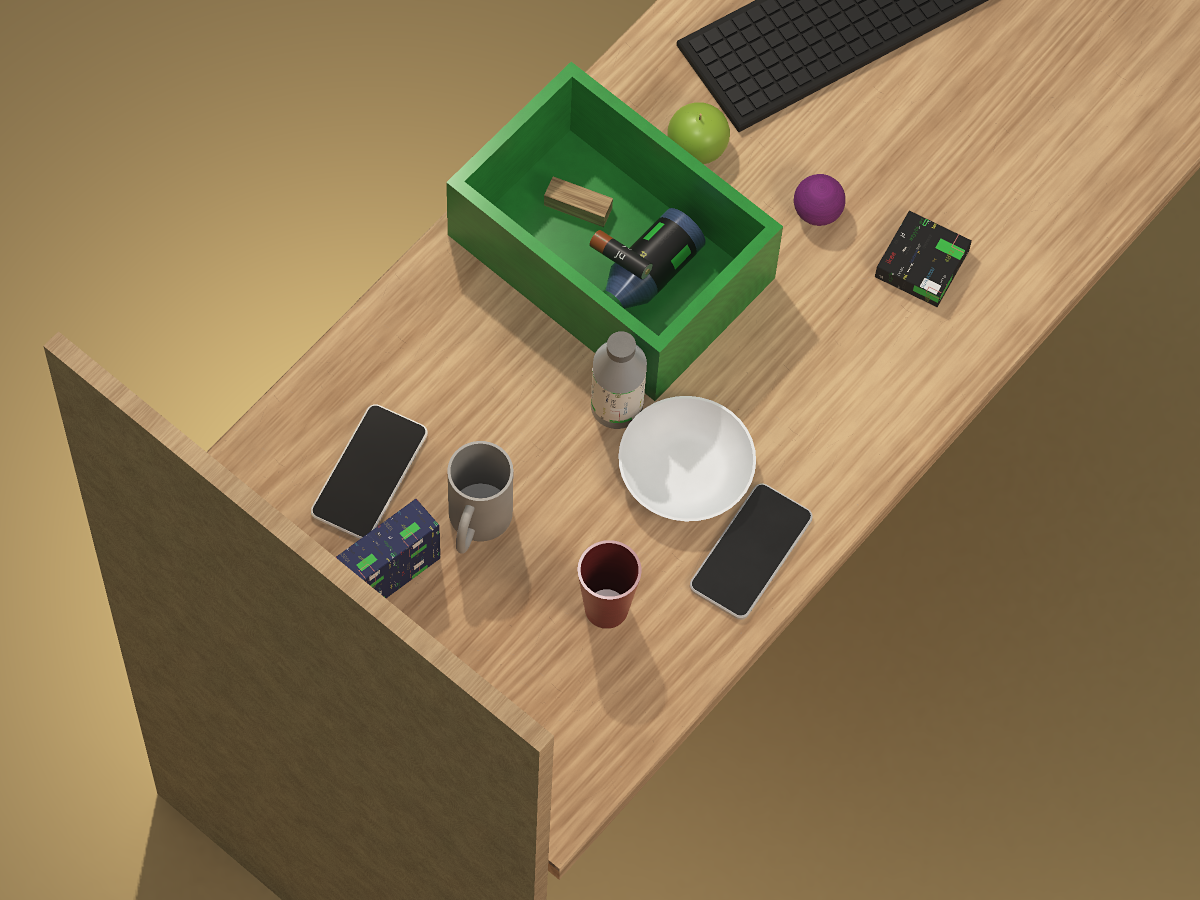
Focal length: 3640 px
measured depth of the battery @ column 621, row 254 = 3.89m.
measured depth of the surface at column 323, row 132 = 4.92m.
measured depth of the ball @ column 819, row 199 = 3.95m.
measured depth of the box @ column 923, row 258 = 3.95m.
